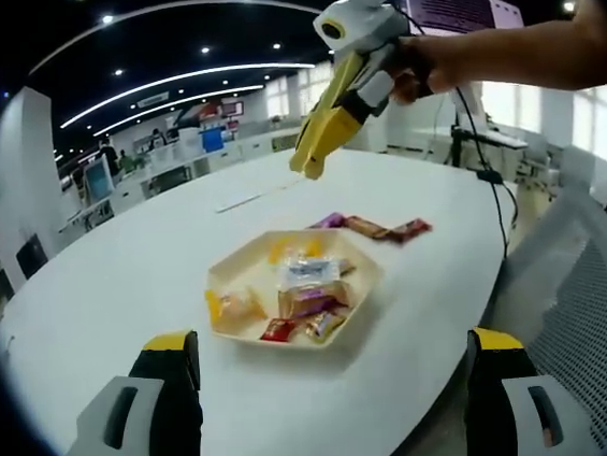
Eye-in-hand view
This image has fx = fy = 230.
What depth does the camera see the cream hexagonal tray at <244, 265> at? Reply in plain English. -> The distance from the camera to the cream hexagonal tray at <244, 265> is 0.324 metres.
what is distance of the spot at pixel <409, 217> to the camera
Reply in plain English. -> The camera depth at the spot at pixel <409, 217> is 0.408 metres.
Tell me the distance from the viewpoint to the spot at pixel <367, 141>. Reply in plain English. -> The spot at pixel <367, 141> has a depth from the camera of 4.060 metres.
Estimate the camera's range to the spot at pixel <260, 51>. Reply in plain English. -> The camera sees the spot at pixel <260, 51> at a depth of 3.963 metres.
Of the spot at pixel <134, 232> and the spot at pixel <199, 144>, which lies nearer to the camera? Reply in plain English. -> Comparing the spot at pixel <134, 232> and the spot at pixel <199, 144>, the smaller distance from the camera belongs to the spot at pixel <134, 232>.
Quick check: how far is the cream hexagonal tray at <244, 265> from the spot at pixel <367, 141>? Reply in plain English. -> The cream hexagonal tray at <244, 265> and the spot at pixel <367, 141> sit about 4.324 metres from each other.
